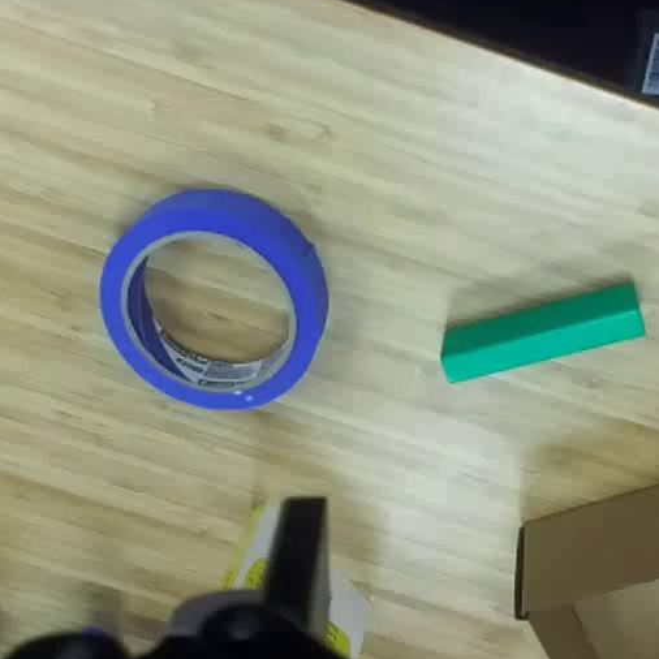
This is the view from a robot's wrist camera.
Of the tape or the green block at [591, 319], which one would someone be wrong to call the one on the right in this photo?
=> The tape
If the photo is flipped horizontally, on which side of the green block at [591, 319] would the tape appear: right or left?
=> Right
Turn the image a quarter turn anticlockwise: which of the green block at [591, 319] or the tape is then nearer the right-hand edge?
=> The green block
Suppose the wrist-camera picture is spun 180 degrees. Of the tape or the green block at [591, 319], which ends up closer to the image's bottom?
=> The tape
